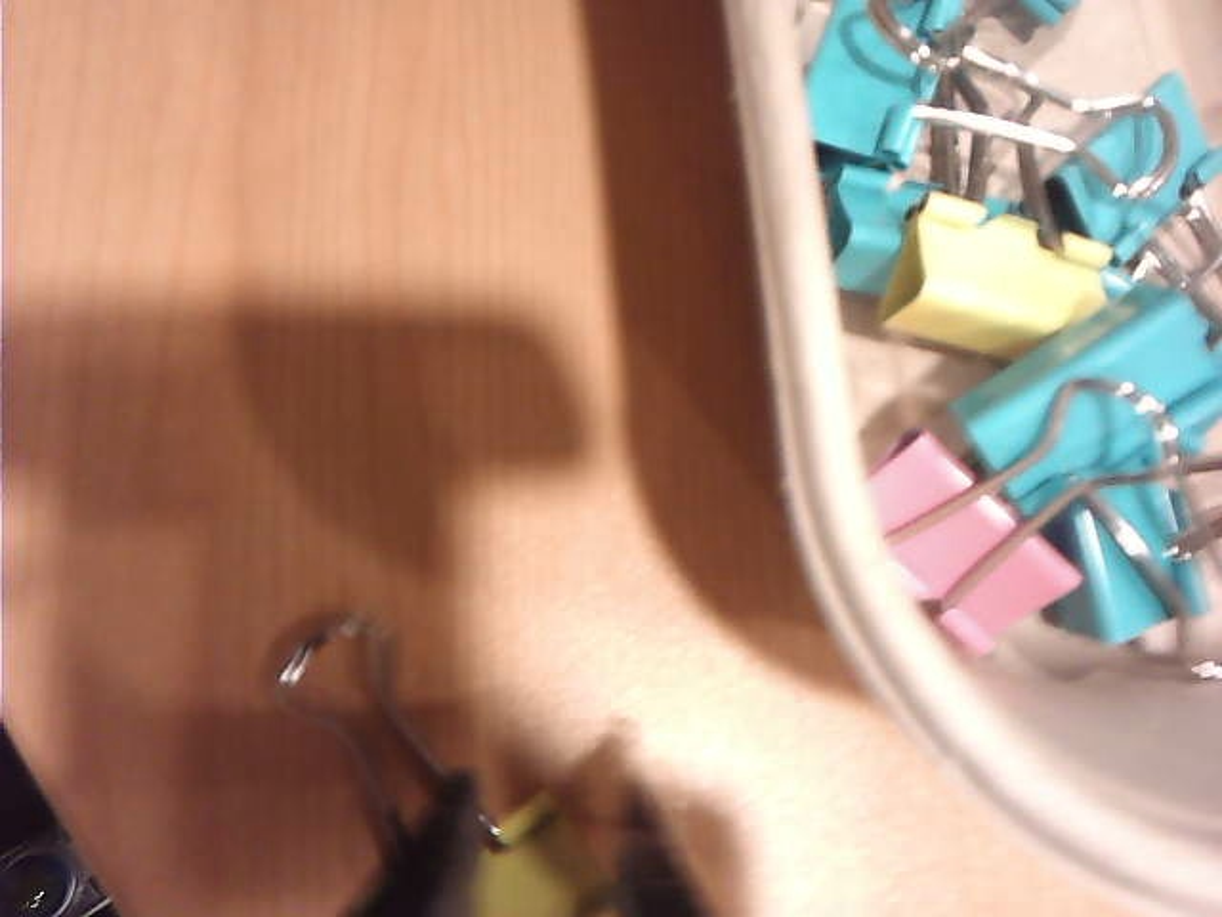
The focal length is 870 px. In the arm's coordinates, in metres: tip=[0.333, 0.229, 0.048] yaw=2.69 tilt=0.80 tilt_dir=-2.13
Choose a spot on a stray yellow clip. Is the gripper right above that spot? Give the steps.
Stray yellow clip: at (518, 875)
Spot straight below the gripper: (539, 778)
Offset right in the picture ≈ -0.003 m
Offset up in the picture ≈ -0.010 m
Picture right, in the arm's axes = (cos(yaw), sin(yaw)) = (cos(2.69), sin(2.69)) = (-0.900, 0.436)
Picture up, in the arm's axes = (-sin(yaw), cos(yaw)) = (-0.436, -0.900)
Move = offset right × picture right + offset up × picture up = -0.003 × (-0.900, 0.436) + (-0.010) × (-0.436, -0.900) = (0.007, 0.008) m
Goal = tip + move = (0.333, 0.229) + (0.007, 0.008) = (0.340, 0.237) m
Length of the move = √(0.007² + 0.008²) = 0.011 m
Lined up (within 0.02 m)? 0.011 < 0.02, so yes
